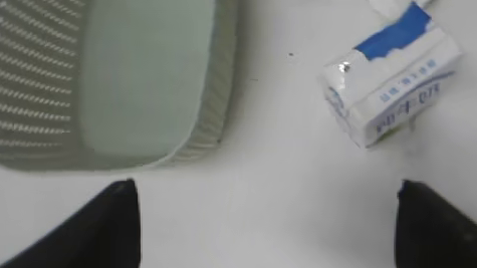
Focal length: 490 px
Input: Find which of the basket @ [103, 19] and the milk is closer to the robot's fingertips.
Output: the milk
